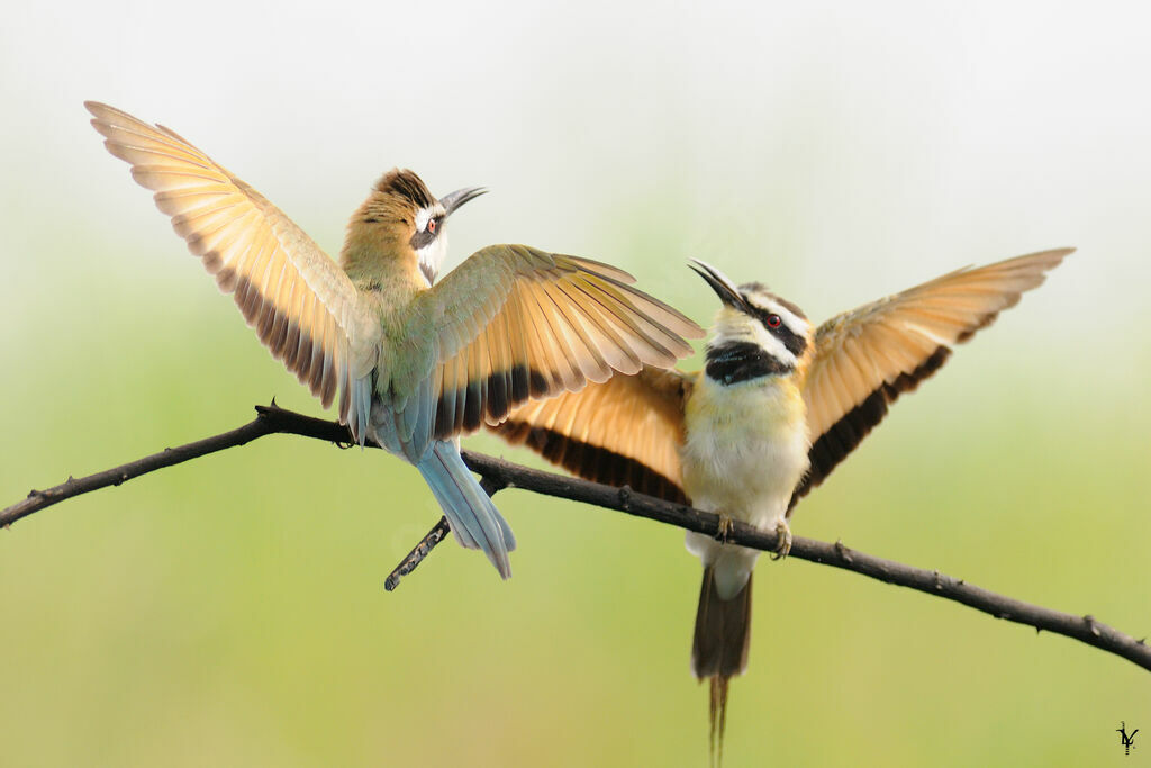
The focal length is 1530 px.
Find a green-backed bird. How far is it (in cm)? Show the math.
Pixel: (408, 314)
Opposite edges: (94, 125), (670, 364)
Span in the image = sqrt((670 - 94)^2 + (364 - 125)^2) = 624 px
Real span ≈ 23.0 cm
Depth = focal length * real span / span in the image = 1530 * 23.0 / 624 = 56.4 cm
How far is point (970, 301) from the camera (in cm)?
69.9
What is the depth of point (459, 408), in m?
0.561
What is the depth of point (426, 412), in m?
0.563
